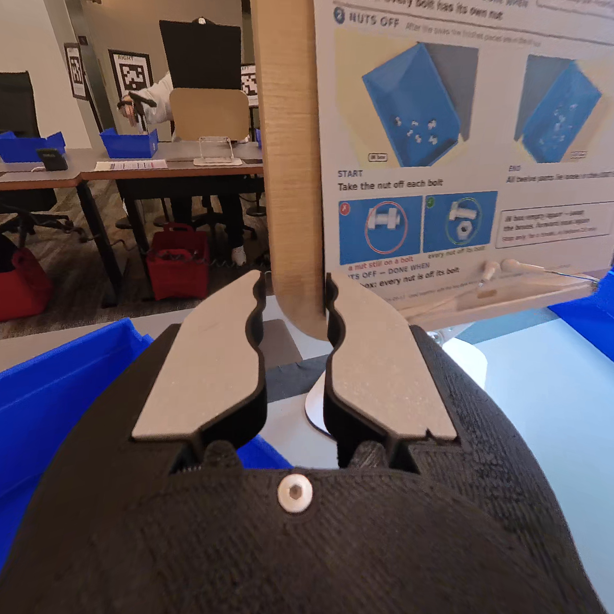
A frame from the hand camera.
Input: What's the camera's distance to point (x=531, y=229)?
Output: 8.9 inches
Input: What distance separates point (x=131, y=114) from point (x=364, y=338)?
Output: 77.4 inches
Input: Report the depth value at point (x=533, y=151).
Output: 8.0 inches
Input: Tell me how far it is between point (x=250, y=337) and point (x=146, y=29).
Output: 269.9 inches
